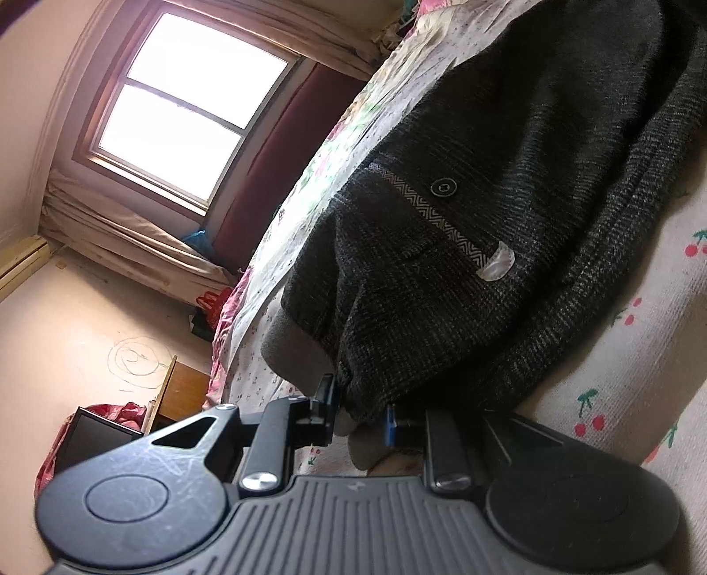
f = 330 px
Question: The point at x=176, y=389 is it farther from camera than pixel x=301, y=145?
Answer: no

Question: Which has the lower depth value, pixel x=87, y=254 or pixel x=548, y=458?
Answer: It's pixel x=548, y=458.

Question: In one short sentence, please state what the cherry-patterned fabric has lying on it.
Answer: A dark garment is lying on the cherry-patterned fabric.

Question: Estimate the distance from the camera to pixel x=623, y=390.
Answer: Roughly 0.064 metres.

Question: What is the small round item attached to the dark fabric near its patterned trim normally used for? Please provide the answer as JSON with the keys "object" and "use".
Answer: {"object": "button", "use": "fastening or decorating clothing"}

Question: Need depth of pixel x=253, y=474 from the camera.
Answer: I'd estimate 0.062 metres.

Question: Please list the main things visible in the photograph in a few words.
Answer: Window, curtains, dark garment, patterned bedding, gripper, wall

